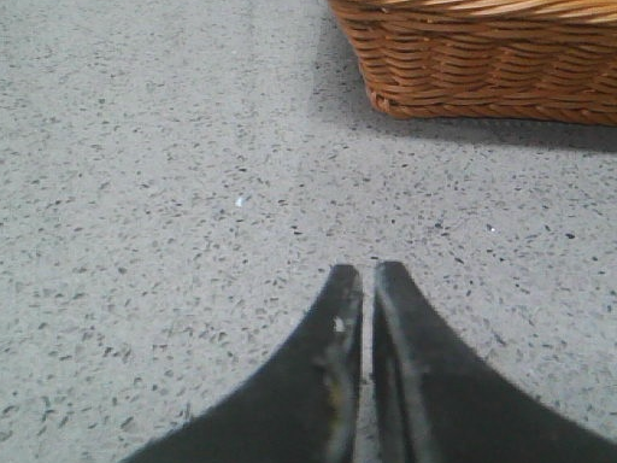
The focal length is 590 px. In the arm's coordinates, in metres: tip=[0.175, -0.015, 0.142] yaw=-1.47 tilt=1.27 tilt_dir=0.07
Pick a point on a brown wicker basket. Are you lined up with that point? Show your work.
Brown wicker basket: at (547, 15)
Spot straight below the gripper: (345, 435)
Offset right in the image ≈ 0.059 m
Offset up in the image ≈ 0.116 m
Image right, in the arm's axes = (cos(yaw), sin(yaw)) = (cos(-1.47), sin(-1.47)) = (0.101, -0.995)
Image up, in the arm's axes = (-sin(yaw), cos(yaw)) = (0.995, 0.101)
Move = offset right · image right + offset up · image up = 0.059 · (0.101, -0.995) + 0.116 · (0.995, 0.101) = (0.121, -0.047) m
New position = tip + move = (0.175, -0.015) + (0.121, -0.047) = (0.296, -0.062) m
Distance to move = √(0.121² + (-0.047)²) = 0.130 m
Lined up (within 0.02 m)? 0.130 ≥ 0.02, so no
